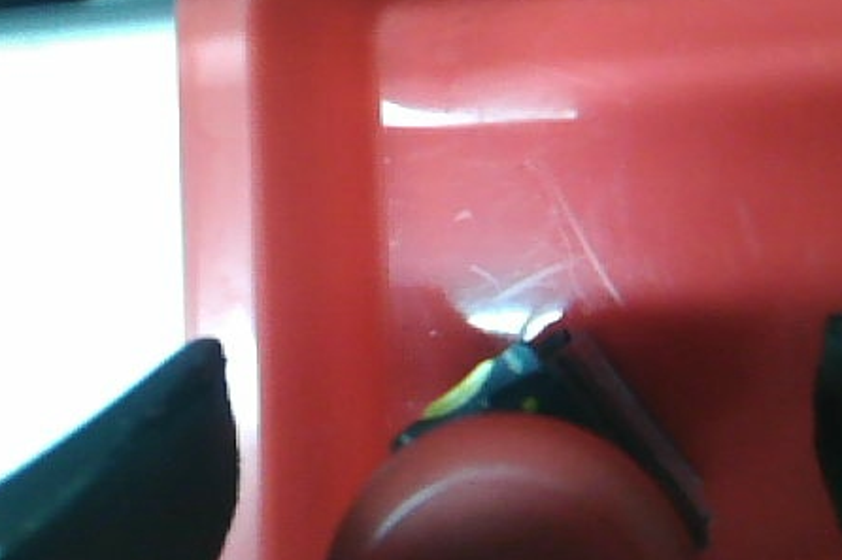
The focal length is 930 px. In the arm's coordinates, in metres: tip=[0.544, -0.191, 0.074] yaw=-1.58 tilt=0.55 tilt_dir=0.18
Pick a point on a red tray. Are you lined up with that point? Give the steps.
Red tray: at (769, 149)
Where the gripper would land: (540, 400)
Gap right in the image ≈ 0.035 m
Gap up in the image ≈ 0.037 m
Image right, in the arm's axes = (cos(yaw), sin(yaw)) = (cos(-1.58), sin(-1.58)) = (-0.009, -1.000)
Image up, in the arm's axes = (-sin(yaw), cos(yaw)) = (1.000, -0.009)
Move = gap right × image right + gap up × image up = 0.035 × (-0.009, -1.000) + 0.037 × (1.000, -0.009) = (0.037, -0.035) m
New position = tip + move = (0.544, -0.191) + (0.037, -0.035) = (0.581, -0.226) m
Length of the move = √(0.037² + (-0.035)²) = 0.051 m
Lined up (within 0.02 m)? 0.051 ≥ 0.02, so no
